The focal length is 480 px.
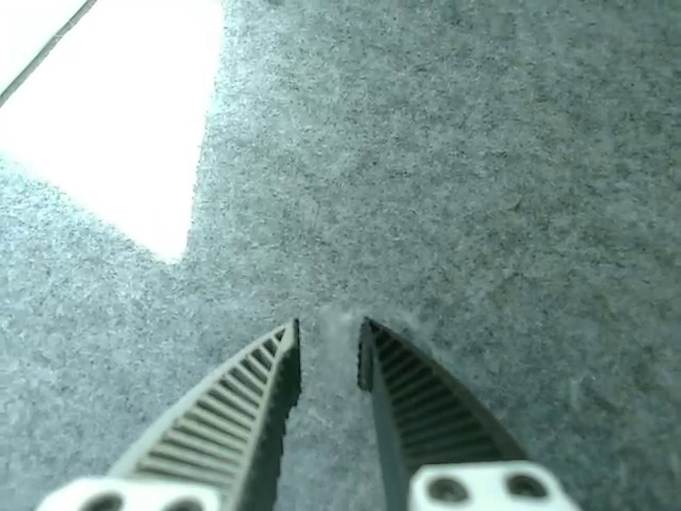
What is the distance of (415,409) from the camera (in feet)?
0.33

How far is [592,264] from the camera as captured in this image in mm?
195

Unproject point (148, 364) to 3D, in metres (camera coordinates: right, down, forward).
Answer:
(-0.073, 0.042, 0.185)

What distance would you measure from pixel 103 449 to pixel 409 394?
0.420ft

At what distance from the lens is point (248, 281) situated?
197 millimetres

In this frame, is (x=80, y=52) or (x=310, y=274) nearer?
(x=310, y=274)

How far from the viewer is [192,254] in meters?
0.20

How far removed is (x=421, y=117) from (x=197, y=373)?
0.15 m

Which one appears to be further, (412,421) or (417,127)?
(417,127)

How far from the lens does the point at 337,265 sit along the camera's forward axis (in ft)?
0.65

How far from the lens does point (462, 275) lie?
0.638ft

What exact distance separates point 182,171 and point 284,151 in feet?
0.15

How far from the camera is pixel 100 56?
0.785 ft

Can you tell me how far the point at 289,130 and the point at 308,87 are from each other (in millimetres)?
25

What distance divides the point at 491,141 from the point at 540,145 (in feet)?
0.07

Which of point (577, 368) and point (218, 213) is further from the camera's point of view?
point (218, 213)

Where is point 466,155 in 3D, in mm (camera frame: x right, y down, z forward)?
(57, -45, 215)

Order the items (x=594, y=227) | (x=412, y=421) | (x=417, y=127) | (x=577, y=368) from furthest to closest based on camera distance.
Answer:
1. (x=417, y=127)
2. (x=594, y=227)
3. (x=577, y=368)
4. (x=412, y=421)

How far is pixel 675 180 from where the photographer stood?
8.22 inches

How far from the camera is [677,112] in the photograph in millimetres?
221

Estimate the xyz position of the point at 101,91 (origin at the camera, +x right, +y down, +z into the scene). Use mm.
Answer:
(-114, -79, 232)

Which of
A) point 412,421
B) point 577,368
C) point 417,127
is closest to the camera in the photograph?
point 412,421

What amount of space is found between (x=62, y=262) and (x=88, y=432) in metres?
0.07
